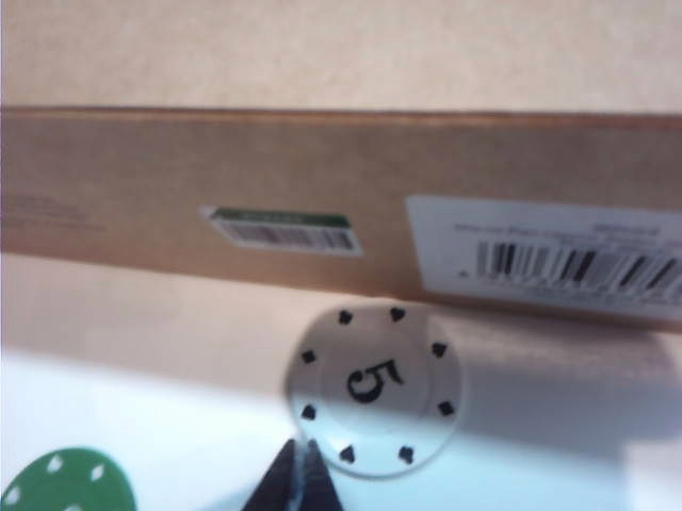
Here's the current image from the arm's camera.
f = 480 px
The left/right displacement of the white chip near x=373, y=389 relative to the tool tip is 14 millimetres right.
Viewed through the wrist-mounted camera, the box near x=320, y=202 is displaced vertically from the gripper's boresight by 50 millimetres up.
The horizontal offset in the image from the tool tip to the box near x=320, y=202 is 5 millimetres right.
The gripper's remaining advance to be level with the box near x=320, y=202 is 5 millimetres.
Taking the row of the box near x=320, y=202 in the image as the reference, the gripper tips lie below it.
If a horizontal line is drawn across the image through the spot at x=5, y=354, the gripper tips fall below it.
